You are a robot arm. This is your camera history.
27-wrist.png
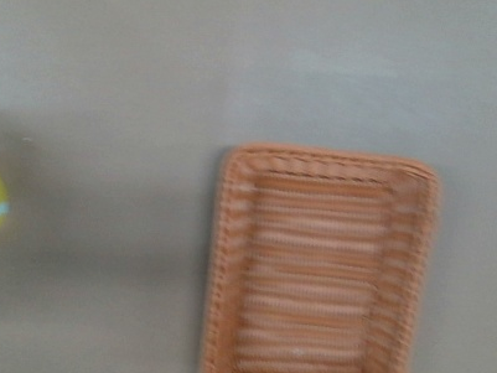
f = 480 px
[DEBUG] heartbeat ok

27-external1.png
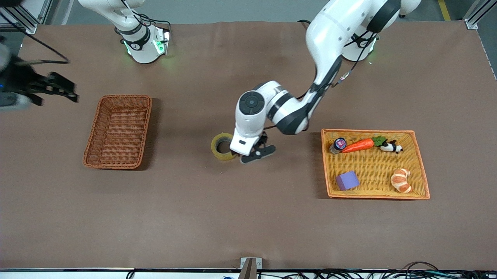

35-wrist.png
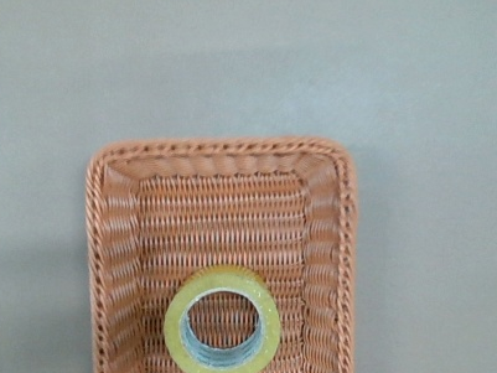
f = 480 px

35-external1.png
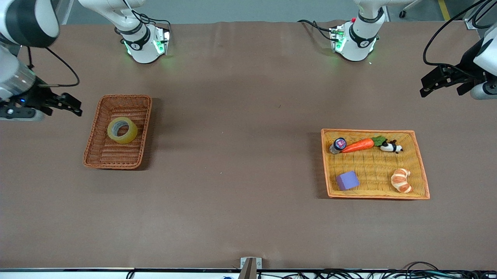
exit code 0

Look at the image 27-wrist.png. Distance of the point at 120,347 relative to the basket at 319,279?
0.275 metres.

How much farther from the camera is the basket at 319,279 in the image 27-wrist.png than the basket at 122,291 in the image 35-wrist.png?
0.144 metres.

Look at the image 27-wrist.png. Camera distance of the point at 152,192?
0.596 metres.

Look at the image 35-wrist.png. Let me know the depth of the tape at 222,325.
0.489 metres.

